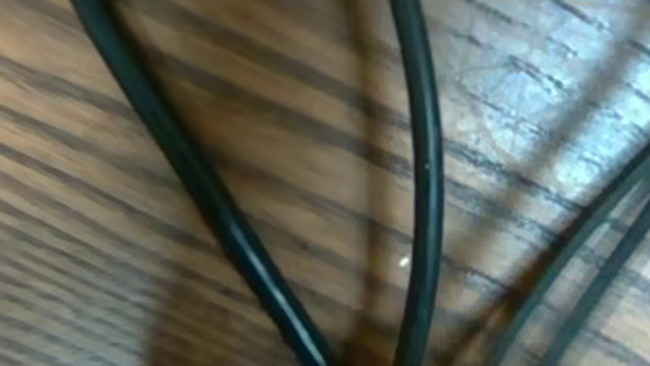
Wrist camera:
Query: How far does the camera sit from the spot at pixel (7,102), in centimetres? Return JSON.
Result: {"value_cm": 10}
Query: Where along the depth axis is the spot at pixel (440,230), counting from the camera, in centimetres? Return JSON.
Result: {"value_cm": 10}
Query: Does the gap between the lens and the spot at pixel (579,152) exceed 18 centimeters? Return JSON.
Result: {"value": false}
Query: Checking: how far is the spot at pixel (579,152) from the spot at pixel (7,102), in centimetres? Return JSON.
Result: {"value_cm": 8}
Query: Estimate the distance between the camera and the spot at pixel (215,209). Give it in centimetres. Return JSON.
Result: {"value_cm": 10}
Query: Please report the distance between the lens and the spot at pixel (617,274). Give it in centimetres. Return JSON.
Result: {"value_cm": 10}
